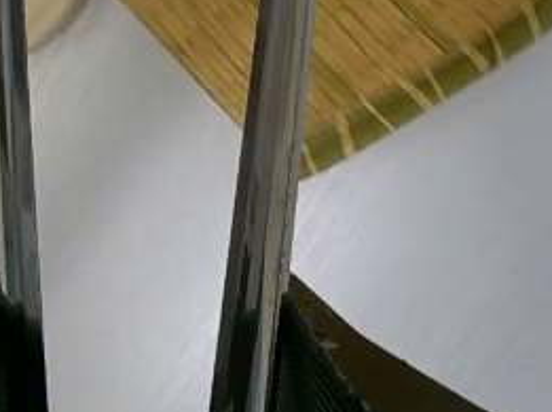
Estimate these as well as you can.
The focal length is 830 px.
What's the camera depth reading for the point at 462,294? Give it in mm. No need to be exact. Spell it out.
Three hundred eighty-seven millimetres
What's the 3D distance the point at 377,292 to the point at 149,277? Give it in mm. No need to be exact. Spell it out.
One hundred three millimetres
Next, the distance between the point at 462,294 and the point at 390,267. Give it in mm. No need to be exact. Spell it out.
Thirty-five millimetres
